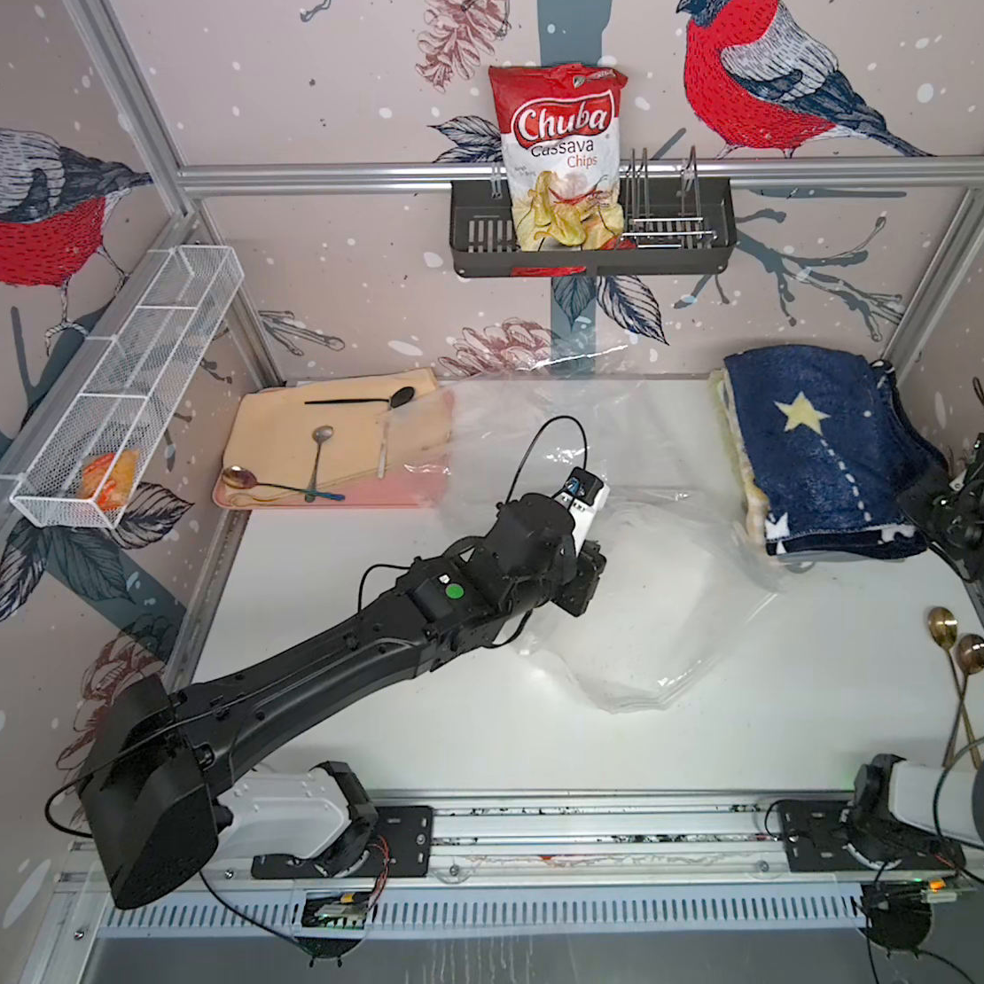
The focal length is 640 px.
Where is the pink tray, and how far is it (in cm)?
(376, 438), 114.6 cm
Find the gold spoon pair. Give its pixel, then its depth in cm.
(941, 624), 89.9 cm
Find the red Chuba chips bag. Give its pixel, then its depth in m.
(560, 143), 0.832 m
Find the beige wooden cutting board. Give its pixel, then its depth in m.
(379, 422), 1.167 m
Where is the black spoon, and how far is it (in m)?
(401, 396), 1.206 m
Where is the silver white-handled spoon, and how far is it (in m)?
(388, 411), 1.170 m
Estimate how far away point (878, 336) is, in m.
1.234
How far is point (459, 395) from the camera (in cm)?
120.3
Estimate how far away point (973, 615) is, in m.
0.937
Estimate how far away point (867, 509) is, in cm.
85.1
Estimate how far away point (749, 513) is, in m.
0.945
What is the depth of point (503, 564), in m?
0.572
